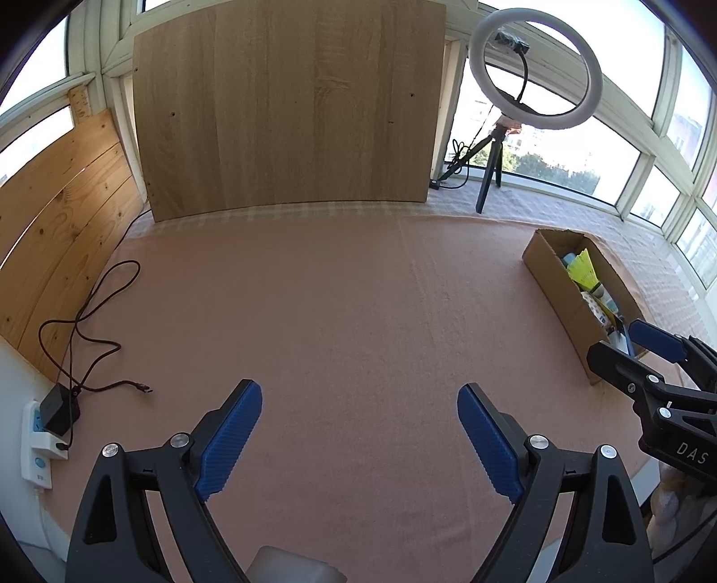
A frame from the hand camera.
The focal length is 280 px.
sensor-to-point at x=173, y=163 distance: 367 millimetres
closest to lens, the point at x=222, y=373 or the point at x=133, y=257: the point at x=222, y=373
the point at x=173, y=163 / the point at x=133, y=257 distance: 186 millimetres
